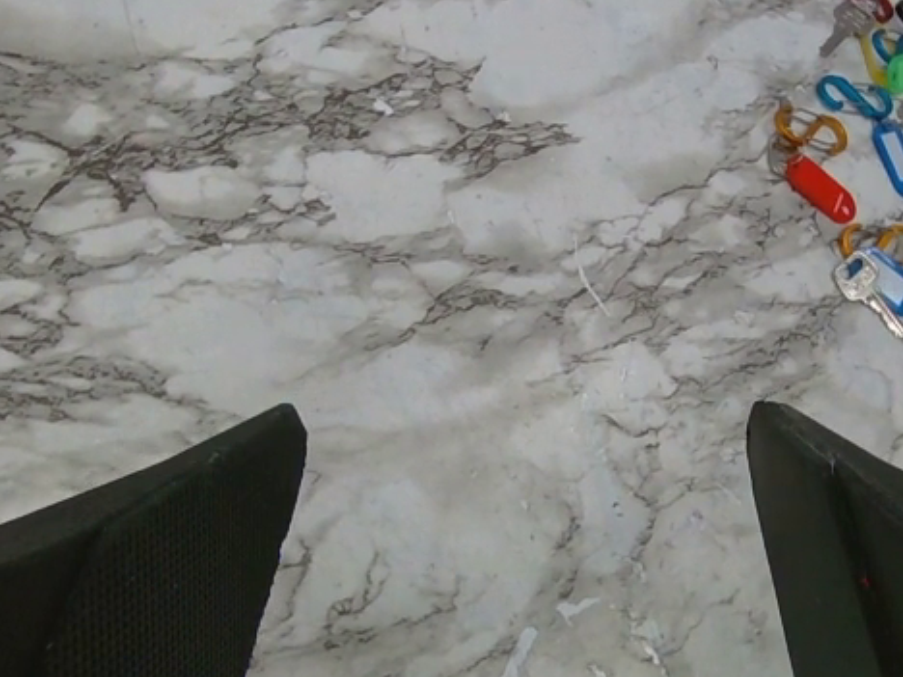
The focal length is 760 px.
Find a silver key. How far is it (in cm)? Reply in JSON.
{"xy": [857, 286], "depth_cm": 39.8}
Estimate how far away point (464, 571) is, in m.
0.284
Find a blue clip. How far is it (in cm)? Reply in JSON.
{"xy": [875, 112], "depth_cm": 43.7}
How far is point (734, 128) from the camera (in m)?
0.400
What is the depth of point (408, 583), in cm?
27.5
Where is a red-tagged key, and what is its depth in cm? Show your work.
Pixel: (811, 180)
Edges: (790, 163), (853, 217)
Size in the image = sqrt((853 - 790)^2 + (217 - 163)^2) = 83 px
True size ≈ 4.6 cm
Depth = focal length * true size / size in the image = 760 * 4.6 / 83 = 42.1 cm
